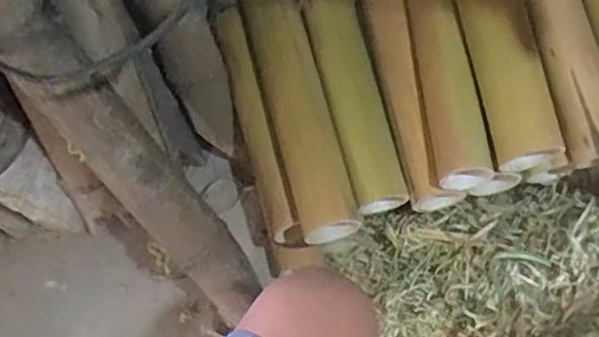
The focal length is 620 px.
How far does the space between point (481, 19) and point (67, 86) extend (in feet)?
1.53

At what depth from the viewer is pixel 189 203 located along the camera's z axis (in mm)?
770

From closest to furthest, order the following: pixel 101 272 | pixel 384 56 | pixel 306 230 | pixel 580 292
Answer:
1. pixel 580 292
2. pixel 306 230
3. pixel 384 56
4. pixel 101 272

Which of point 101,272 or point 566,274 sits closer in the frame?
point 566,274

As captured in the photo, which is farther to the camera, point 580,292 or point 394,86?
point 394,86

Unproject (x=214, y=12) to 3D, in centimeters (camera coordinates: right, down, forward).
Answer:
(-11.2, -21.6, 93.5)

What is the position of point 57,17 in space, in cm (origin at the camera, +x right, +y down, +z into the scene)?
(-23.3, -14.5, 68.6)

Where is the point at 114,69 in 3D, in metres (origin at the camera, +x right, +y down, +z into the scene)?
(-0.201, -0.108, 0.759)

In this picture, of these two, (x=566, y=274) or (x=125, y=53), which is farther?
(x=125, y=53)

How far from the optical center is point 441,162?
30.24 inches

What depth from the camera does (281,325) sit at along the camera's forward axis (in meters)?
0.49

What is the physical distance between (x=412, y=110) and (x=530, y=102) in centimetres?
15.1

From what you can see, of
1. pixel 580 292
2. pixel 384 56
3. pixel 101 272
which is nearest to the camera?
pixel 580 292

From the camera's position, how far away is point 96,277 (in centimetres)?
93.2

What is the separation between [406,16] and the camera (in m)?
0.84

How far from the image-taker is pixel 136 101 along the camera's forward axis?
2.638 ft

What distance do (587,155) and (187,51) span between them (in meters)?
0.50

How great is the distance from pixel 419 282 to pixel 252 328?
363mm

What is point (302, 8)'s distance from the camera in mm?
872

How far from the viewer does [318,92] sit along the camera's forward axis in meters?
0.84

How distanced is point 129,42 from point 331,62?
244mm

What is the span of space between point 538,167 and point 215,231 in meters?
0.41

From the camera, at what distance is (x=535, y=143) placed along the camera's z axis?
2.351 ft
